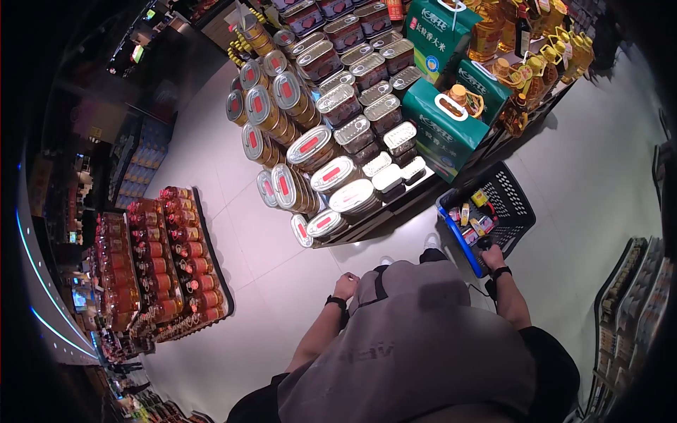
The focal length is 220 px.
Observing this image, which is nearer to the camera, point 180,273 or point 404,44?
point 404,44

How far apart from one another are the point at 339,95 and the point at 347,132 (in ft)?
0.348

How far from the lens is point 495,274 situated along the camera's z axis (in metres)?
0.513

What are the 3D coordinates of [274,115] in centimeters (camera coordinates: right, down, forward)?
(-18.1, -22.5, 46.7)

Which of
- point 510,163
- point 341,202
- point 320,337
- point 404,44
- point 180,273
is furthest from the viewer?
point 180,273

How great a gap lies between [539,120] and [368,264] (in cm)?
172.7

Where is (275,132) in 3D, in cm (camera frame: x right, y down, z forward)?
(-19.2, -19.9, 51.8)

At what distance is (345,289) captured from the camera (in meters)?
0.624

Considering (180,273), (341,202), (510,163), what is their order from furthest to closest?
(180,273) > (510,163) > (341,202)

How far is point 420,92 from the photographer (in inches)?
20.05

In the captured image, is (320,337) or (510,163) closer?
(320,337)

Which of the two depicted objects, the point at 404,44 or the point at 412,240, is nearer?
the point at 404,44

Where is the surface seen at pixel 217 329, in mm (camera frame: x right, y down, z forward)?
(-1428, 1304, 1759)

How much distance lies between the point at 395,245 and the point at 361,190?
0.881 meters

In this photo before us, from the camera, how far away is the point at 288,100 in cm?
47.7

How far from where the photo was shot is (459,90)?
45.8 centimetres

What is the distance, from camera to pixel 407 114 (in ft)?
1.912

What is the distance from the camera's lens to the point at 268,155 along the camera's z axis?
58.5 centimetres

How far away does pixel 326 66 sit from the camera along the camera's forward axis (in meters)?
0.469

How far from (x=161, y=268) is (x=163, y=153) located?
2445 millimetres

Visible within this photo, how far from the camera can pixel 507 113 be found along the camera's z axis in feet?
2.019

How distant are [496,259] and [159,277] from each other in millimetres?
2163

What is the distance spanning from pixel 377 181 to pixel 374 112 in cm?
22.8
